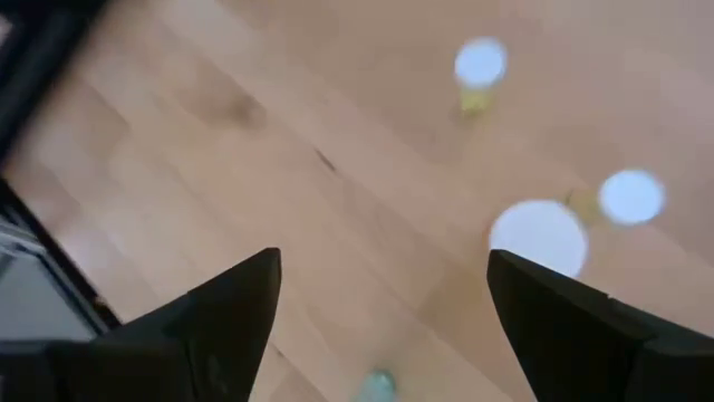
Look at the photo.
Prompt: For the next grasp on the round white cap near (537, 229), shift left or shift right?
Response: Right.

Prompt: How much farther forward along the gripper's pointing direction is the round white cap near (537, 229) than the fingertips? (Unit: inches)
Response: 2.7 inches.

